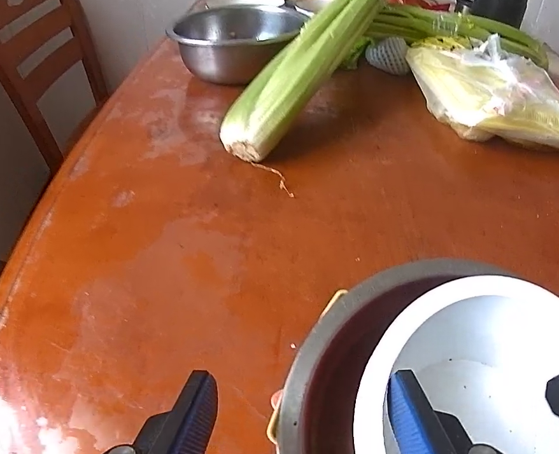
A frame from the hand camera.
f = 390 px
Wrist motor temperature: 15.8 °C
Q1. what is distance of the glossy orange-brown counter at <183, 280> to the camera
A1. 24.1 cm

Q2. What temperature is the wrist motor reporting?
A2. 15.8 °C

Q3. Depth estimate for pixel <463, 175>, please.
A3. 32.4 cm

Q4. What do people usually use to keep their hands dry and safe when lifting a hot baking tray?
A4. Oven mitts

Q5. What's nearer the camera in this picture, the white bowl at <488, 375> or the wooden chair at <36, 51>?
A5. the white bowl

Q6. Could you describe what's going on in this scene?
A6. A shiny reddish-brown table holds a bunch of celery, a metal bowl and a plastic bag with something pale yellow inside. In the foreground, a white round container sits inside a larger dark one with a grey rim, close to the dark gripper tips. Part of a wooden chair shows at the upper left.

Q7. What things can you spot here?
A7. I can see celery, a metal bowl, a plastic bag of something yellowish, a white round container inside a darker one, a table, part of a wooden chair and dark gripper tips.

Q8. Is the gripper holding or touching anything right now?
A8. Possibly the white container's rim

